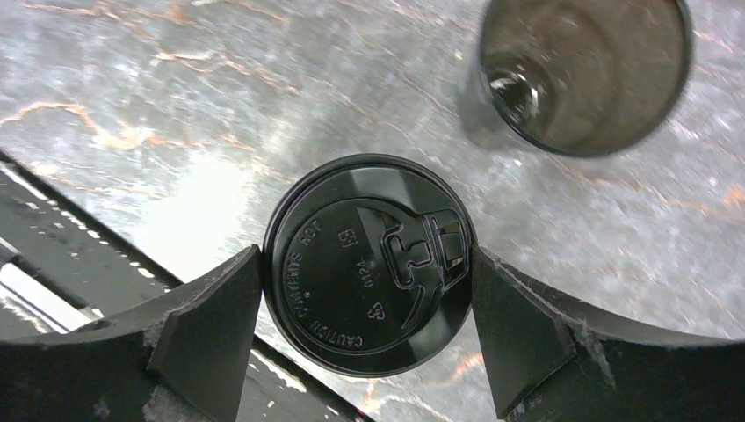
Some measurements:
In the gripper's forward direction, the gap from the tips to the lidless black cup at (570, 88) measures 11.9 cm.
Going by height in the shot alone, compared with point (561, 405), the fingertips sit higher.
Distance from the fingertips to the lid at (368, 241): 0.8 cm.
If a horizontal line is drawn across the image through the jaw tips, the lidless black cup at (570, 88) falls above it.
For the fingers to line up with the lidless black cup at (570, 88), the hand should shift 12.2 cm right.
